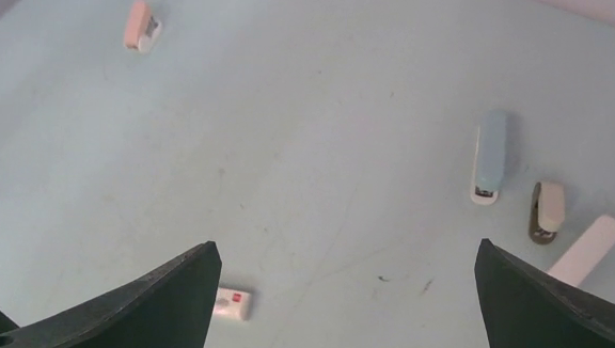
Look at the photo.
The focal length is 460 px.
[request] At what distance from the camera does the spot at (242, 185) appear in centimeters? Just the number.
[reply] 56.2
[request] At what distance from the camera does the spot at (603, 154) appear in centimeters? Just the number.
[reply] 49.9
[request] At what distance from the camera does the spot at (548, 34) appear in centimeters? Just the number.
[reply] 59.0
[request] At what distance from the camera does the spot at (133, 189) appear in centimeters? Just the number.
[reply] 58.6
[request] At what distance from the camera does the spot at (444, 331) appear in centimeters? Just the number.
[reply] 44.2
[request] At what distance from the camera does the spot at (387, 321) appear in centimeters? Just the number.
[reply] 45.7
[request] Kindly provide the distance between the spot at (562, 98) and the spot at (387, 321). Give it in centimeters. Just the number.
[reply] 34.7
